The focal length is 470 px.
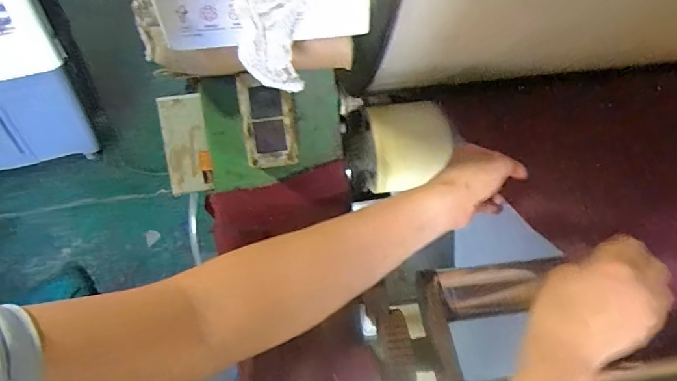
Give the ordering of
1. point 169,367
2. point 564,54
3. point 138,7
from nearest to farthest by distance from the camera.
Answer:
point 169,367 → point 138,7 → point 564,54

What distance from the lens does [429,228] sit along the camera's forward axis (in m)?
0.420

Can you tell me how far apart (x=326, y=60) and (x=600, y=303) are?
28.3 cm

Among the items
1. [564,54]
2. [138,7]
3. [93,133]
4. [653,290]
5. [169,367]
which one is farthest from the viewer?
[93,133]

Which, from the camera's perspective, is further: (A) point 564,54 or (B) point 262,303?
(A) point 564,54

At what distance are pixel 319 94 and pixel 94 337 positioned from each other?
0.870 ft

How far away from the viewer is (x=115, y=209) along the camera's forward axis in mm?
2024

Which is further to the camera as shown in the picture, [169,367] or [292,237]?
[292,237]

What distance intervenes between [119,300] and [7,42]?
1.703m

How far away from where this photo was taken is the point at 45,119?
1.857 meters

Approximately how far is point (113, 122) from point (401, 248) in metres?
1.904

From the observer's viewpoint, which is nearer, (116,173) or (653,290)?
(653,290)

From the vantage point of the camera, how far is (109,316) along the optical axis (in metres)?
0.317

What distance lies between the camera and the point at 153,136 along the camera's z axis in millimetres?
2043

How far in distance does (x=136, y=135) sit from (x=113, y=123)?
10.0cm

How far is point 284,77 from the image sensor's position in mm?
316

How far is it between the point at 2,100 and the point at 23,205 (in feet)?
1.482

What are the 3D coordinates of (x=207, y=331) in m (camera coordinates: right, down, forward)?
(-0.093, 0.099, 0.334)

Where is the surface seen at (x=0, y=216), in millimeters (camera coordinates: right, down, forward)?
(-1383, 108, 1930)

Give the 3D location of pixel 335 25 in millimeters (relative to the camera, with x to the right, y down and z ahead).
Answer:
(-2, -122, 348)

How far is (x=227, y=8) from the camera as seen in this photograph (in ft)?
1.062

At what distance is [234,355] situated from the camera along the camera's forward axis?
35.8 centimetres

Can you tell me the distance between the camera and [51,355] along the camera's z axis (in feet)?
0.944
